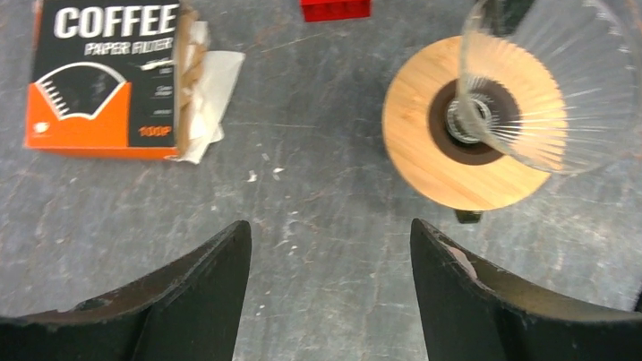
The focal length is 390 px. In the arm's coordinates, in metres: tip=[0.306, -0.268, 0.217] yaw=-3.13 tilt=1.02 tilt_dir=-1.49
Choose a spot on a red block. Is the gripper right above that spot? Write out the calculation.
Red block: at (337, 0)
Spot straight below the gripper: (355, 232)
Gap right in the picture ≈ -0.012 m
Gap up in the picture ≈ 0.202 m
Picture right, in the arm's axes = (cos(yaw), sin(yaw)) = (cos(-3.13), sin(-3.13)) = (-1.000, -0.012)
Picture up, in the arm's axes = (-sin(yaw), cos(yaw)) = (0.012, -1.000)
Move = gap right × picture right + gap up × picture up = -0.012 × (-1.000, -0.012) + 0.202 × (0.012, -1.000) = (0.014, -0.202) m
Goal = tip + move = (0.306, -0.268) + (0.014, -0.202) = (0.320, -0.470) m
Distance to move = √(0.014² + (-0.202)²) = 0.202 m
Lined up (within 0.02 m)? 0.202 ≥ 0.02, so no
